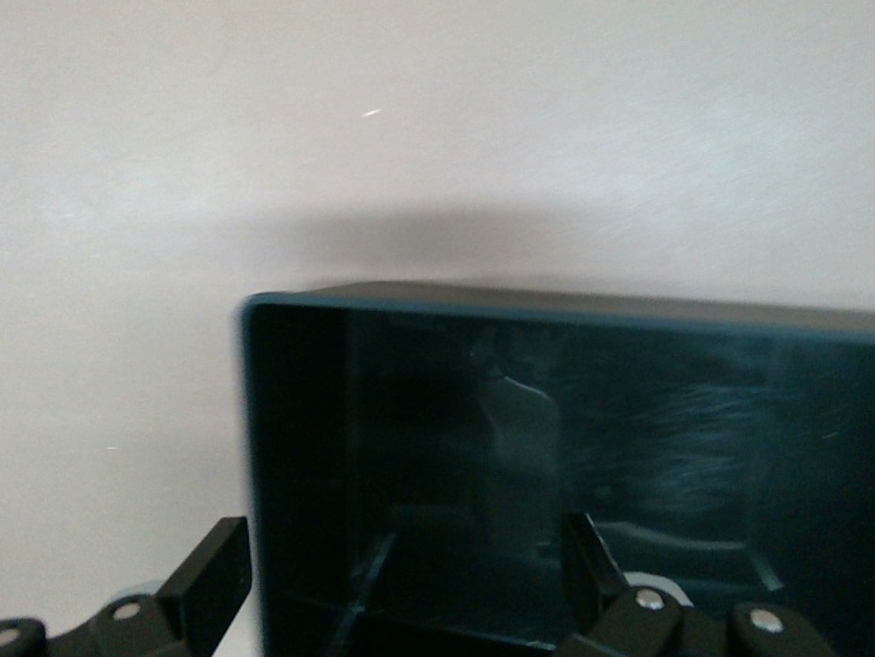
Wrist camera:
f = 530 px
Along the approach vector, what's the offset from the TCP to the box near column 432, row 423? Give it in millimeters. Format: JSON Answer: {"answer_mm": 145}
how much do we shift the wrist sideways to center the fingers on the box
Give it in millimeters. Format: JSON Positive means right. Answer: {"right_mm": 7}
